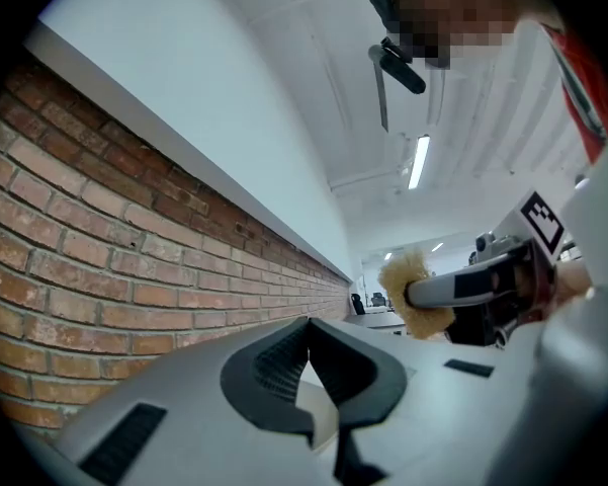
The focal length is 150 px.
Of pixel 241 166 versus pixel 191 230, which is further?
pixel 241 166

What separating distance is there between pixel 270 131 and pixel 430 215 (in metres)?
3.910

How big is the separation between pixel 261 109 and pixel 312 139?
1469mm

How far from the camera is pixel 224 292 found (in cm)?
48.0

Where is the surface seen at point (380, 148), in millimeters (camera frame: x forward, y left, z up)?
(2122, -1261, 1565)

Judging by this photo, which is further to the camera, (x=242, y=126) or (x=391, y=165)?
(x=391, y=165)

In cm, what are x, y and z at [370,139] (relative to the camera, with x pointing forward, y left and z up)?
(199.4, -103.2, 161.8)

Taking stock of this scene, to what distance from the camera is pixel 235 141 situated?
0.445m

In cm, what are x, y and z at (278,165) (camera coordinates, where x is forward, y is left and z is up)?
(74.4, 13.3, 40.5)

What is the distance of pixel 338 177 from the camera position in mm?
2404

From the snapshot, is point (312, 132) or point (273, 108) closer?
point (273, 108)

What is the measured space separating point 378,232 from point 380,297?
2103 millimetres

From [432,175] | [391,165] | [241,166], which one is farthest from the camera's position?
[432,175]

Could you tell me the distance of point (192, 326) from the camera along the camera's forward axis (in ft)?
1.129

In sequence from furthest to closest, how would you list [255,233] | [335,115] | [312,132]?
[312,132], [335,115], [255,233]

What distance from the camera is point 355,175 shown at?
7.377 ft

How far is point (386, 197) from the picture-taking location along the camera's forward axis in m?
2.978

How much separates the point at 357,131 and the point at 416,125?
83.0 cm

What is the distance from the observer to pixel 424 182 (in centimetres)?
296.9

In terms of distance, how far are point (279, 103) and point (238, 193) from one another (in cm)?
103.7

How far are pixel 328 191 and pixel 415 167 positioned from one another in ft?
5.048

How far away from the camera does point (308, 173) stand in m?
1.277

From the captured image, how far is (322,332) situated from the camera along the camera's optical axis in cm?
8.7
